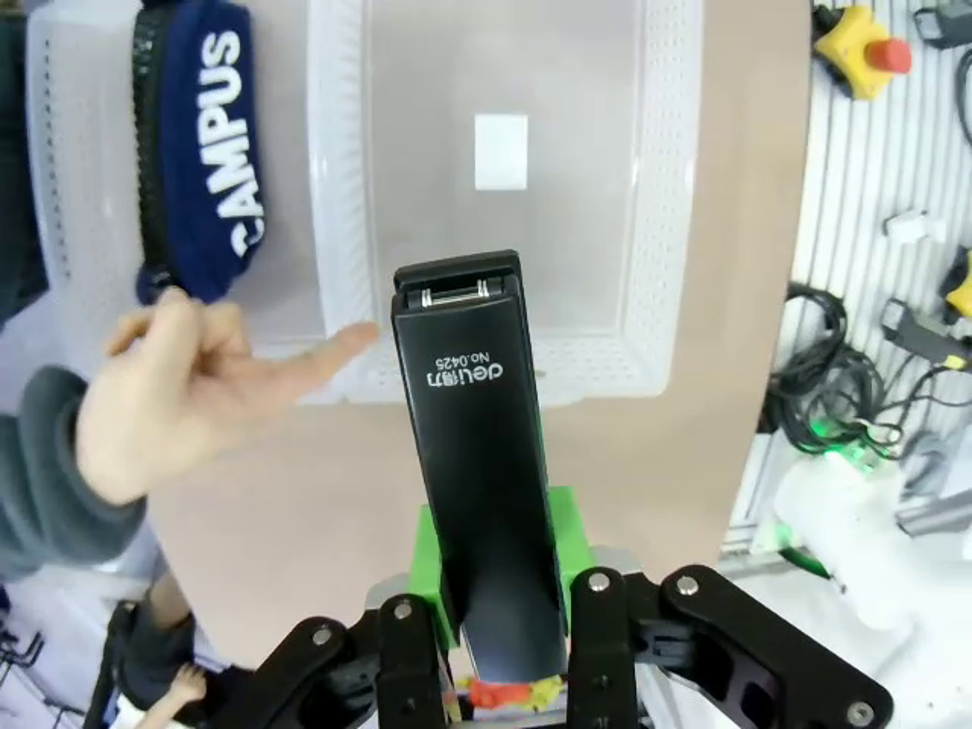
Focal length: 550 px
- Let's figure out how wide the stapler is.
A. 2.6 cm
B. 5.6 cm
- A.
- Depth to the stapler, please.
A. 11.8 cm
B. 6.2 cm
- A.
